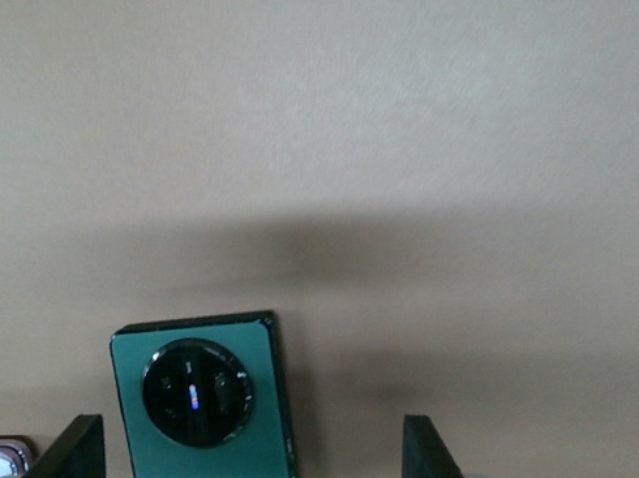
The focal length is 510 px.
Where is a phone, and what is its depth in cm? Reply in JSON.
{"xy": [198, 380], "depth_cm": 20.5}
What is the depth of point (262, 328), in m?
0.20
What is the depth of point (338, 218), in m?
0.20
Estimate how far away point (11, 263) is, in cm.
22.4
